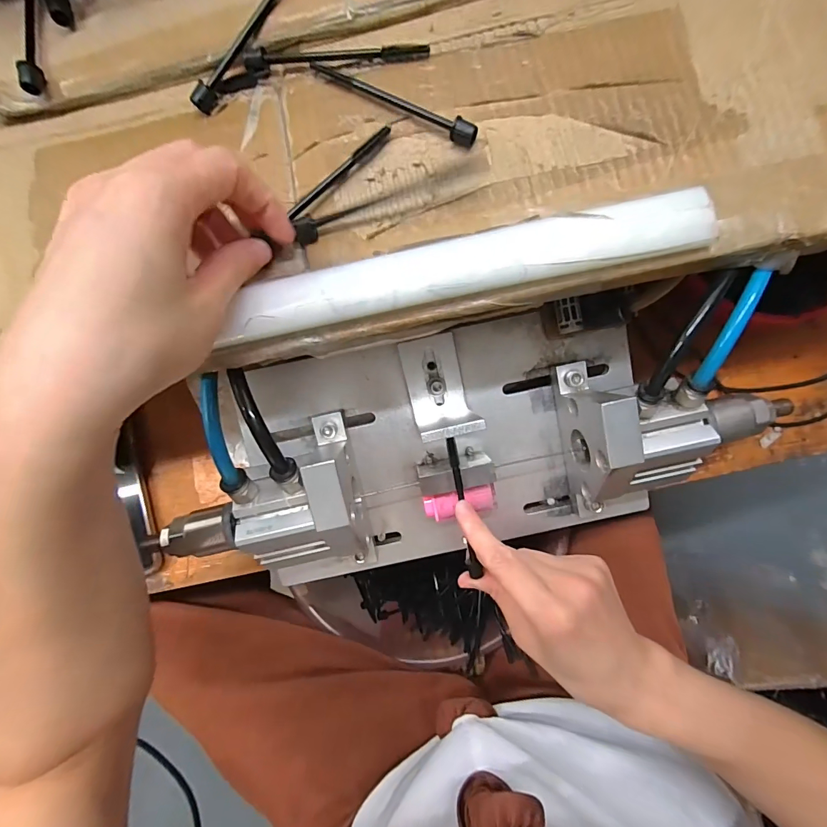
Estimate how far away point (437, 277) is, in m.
0.18
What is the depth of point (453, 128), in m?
0.21
